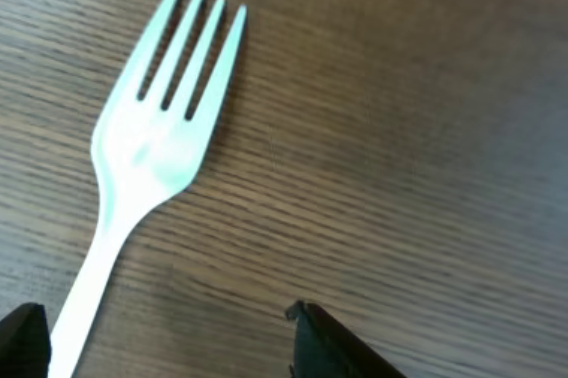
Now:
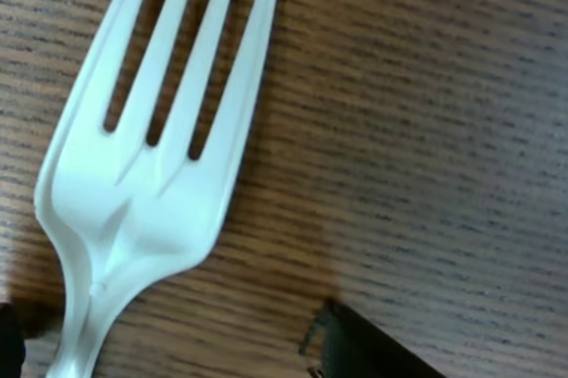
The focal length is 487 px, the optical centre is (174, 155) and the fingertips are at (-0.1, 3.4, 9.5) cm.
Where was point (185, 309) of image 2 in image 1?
[204, 241]
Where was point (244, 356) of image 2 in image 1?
[242, 280]
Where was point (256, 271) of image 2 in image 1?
[255, 215]
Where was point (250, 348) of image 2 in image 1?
[247, 274]
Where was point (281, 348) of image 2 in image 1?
[270, 276]
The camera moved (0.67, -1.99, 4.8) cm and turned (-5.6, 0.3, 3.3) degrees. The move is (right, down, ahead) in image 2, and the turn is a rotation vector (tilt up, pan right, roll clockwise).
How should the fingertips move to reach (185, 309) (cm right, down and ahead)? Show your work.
In image 1: (204, 241)
Lens distortion: small
Corrected for the turn = (204, 241) rotated by (5.6, -0.3, -3.3) degrees = (205, 191)
Disparity in y = 191 - 309 = -118 px
Pixels from centre = 191 - 155 = 36 px
Depth = (focal length * move down - pixels from centre * move ahead) / disparity = (487 * (-1.99) - 36 * 4.8) / (-118) = (-969.13 - 172.8) / (-118) = -1141.93 / (-118) = 9.7 cm
Right of the camera = (x - centre x) * depth / focal length = (185 - 174) * 9.7 / 487 = 0.2 cm
Down from the camera = (y - centre y) * depth / focal length = (309 - 155) * 9.7 / 487 = 3.1 cm
From the fingertips = (right, down, depth) - fingertips = (0.2, 3.1, 9.7) - (-0.1, 3.4, 9.5) = (0.3, -0.3, 0.2) cm
Would closing now pinch that exact spot? yes
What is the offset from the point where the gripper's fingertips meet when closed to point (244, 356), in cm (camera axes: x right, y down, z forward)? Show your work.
In image 1: (242, 280)
Lens distortion: small
Corrected for the turn = (242, 280) rotated by (5.6, -0.3, -3.3) degrees = (244, 226)
Disparity in y = 226 - 356 = -130 px
Pixels from centre = 226 - 155 = 71 px
Depth = (focal length * move down - pixels from centre * move ahead) / disparity = (487 * (-1.99) - 71 * 4.8) / (-130) = (-969.13 - 340.8) / (-130) = -1309.93 / (-130) = 10.1 cm
Right of the camera = (x - centre x) * depth / focal length = (244 - 174) * 10.1 / 487 = 1.5 cm
Down from the camera = (y - centre y) * depth / focal length = (356 - 155) * 10.1 / 487 = 4.2 cm
From the fingertips = (right, down, depth) - fingertips = (1.5, 4.2, 10.1) - (-0.1, 3.4, 9.5) = (1.6, 0.8, 0.6) cm
Would closing now pinch that exact spot? yes
